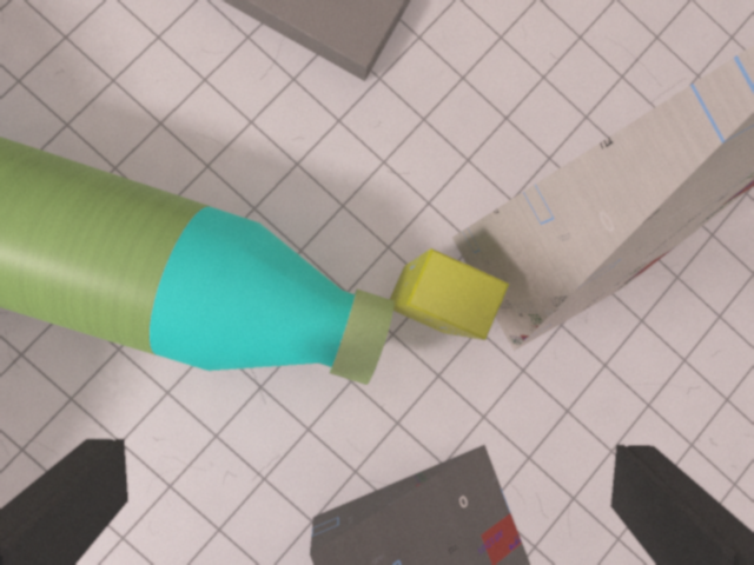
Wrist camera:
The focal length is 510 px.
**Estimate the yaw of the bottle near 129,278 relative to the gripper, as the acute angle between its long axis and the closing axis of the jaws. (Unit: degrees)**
17

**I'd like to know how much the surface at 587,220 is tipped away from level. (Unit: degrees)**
90

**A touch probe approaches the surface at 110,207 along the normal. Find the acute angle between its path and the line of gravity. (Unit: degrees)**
32

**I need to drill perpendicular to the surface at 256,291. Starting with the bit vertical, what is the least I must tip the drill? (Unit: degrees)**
23

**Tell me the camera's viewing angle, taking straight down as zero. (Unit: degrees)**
6

